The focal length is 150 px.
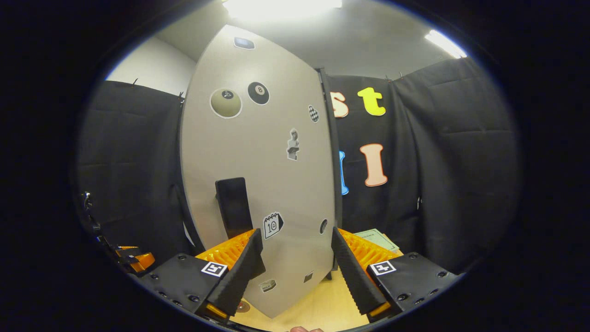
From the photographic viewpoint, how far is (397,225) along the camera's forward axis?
0.771 meters

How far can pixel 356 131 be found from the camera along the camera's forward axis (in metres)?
0.855

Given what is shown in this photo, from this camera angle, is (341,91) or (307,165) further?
(341,91)

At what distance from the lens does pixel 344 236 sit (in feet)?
0.370

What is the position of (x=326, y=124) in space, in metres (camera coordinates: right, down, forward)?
(0.081, -0.134, 0.366)

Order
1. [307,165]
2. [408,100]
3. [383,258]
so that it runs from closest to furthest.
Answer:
[383,258] → [307,165] → [408,100]

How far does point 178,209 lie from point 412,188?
1.454 meters

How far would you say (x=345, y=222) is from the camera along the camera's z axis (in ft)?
2.721

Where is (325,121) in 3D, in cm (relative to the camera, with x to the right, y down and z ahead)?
(7.8, -14.2, 36.4)

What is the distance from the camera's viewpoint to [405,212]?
745mm

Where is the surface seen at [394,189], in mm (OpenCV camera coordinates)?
(643, 149, 801)

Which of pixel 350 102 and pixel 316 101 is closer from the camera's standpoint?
pixel 316 101

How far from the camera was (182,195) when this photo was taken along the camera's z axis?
24.68 inches

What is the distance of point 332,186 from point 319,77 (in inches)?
14.54

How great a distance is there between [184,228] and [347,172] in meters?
1.076

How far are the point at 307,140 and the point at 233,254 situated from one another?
255 millimetres

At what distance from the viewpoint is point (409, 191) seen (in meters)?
0.744

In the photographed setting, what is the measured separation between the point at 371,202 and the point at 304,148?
0.772m

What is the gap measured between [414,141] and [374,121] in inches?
12.68

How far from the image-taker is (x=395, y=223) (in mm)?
781

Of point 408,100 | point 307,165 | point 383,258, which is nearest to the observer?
point 383,258

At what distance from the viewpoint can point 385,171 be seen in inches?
32.57
